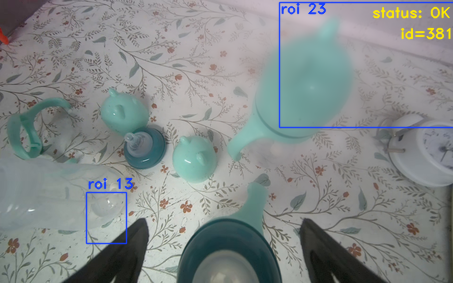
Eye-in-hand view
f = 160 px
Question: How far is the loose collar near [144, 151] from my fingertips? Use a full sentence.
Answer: The gap from the gripper tips to the loose collar near [144, 151] is around 20.1 cm.

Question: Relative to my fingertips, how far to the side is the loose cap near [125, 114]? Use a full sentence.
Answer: The horizontal offset in the image from the tool tip to the loose cap near [125, 114] is 16.1 cm to the left.

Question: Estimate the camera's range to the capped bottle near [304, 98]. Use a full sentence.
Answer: Looking through the camera, the capped bottle near [304, 98] is about 10.3 cm away.

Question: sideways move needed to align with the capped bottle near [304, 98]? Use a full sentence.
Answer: Compared with the fingertips, the capped bottle near [304, 98] sits off to the side by 5.1 cm to the right.

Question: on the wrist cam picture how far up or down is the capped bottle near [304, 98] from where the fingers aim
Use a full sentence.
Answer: Relative to where the jaws point in the wrist view, the capped bottle near [304, 98] is 6.4 cm up.

